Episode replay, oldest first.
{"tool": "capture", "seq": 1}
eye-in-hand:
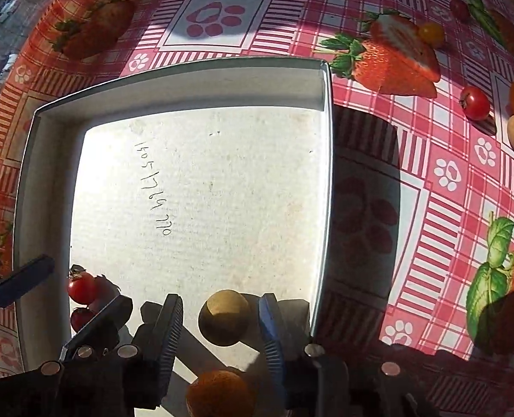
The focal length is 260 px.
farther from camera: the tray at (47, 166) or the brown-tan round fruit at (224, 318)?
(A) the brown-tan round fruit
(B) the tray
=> (B)
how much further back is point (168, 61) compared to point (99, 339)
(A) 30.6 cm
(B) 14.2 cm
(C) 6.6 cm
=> (C)
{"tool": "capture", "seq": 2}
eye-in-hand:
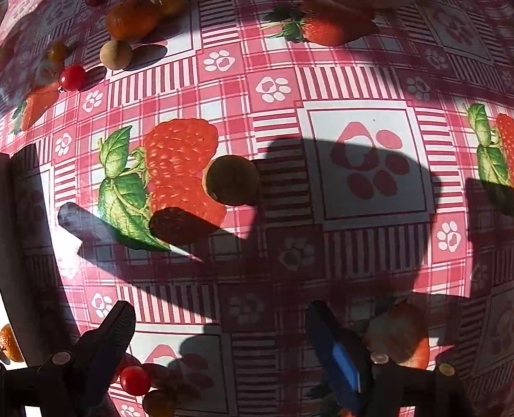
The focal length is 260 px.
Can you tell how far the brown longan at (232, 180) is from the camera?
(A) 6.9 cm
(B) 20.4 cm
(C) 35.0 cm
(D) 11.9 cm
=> (D)
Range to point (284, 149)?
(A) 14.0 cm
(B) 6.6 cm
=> (A)
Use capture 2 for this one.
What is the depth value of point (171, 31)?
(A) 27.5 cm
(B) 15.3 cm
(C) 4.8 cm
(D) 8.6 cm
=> (B)
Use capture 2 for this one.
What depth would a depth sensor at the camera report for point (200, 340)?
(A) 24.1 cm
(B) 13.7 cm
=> (B)
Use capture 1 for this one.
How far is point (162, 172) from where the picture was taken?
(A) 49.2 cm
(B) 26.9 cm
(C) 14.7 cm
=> (C)
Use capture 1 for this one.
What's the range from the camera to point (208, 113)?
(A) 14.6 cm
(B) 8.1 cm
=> (A)
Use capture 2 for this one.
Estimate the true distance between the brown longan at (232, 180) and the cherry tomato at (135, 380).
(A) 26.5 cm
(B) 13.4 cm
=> (B)
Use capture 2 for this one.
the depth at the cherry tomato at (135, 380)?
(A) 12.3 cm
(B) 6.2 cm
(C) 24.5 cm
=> (A)
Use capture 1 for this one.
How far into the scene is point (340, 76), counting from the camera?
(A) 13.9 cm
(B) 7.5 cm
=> (A)
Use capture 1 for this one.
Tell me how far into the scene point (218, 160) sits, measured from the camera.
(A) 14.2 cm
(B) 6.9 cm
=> (A)
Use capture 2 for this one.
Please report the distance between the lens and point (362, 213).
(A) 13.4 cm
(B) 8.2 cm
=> (A)
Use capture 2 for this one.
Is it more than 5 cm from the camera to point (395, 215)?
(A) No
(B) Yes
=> (B)
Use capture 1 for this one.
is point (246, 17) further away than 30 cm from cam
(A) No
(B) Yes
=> (A)
